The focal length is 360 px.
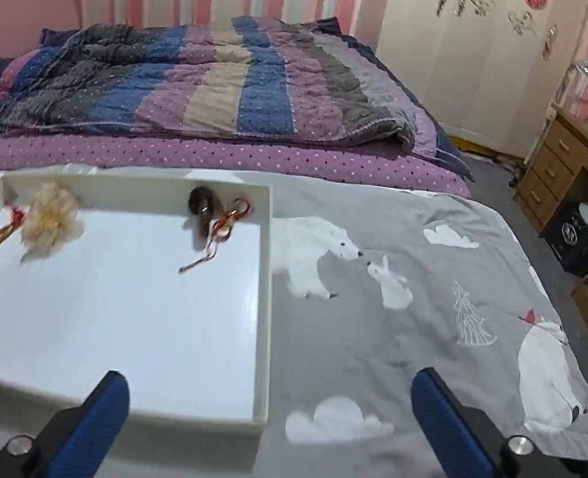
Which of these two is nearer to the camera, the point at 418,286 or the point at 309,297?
the point at 309,297

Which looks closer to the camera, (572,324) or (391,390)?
(391,390)

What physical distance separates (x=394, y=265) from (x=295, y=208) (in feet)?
0.408

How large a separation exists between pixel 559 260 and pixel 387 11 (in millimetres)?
1815

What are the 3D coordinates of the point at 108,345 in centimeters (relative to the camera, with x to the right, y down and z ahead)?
(-14.4, 8.1, 24.3)

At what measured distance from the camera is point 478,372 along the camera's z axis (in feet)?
0.910

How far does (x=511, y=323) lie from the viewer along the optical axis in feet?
1.072

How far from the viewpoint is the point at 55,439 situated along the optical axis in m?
0.061

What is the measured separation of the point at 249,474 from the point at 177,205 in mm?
267

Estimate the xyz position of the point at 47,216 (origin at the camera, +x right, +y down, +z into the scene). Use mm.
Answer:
(-245, -27, 294)

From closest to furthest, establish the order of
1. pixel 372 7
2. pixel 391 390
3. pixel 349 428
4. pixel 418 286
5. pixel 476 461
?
pixel 476 461, pixel 349 428, pixel 391 390, pixel 418 286, pixel 372 7

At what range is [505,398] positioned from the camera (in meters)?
0.261

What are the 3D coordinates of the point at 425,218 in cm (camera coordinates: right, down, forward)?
(16.4, -2.7, 42.3)

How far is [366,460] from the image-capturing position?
8.45 inches

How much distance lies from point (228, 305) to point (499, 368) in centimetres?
26.1

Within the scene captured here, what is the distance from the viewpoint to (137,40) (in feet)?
4.514

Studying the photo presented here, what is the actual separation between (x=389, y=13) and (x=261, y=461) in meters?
2.312

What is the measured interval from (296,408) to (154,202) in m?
0.248

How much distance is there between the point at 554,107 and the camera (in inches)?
67.92

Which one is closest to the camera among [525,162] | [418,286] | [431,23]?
[418,286]

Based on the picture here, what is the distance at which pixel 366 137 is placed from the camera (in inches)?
40.33

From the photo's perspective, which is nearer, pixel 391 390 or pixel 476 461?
pixel 476 461

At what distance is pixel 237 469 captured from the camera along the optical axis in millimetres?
198
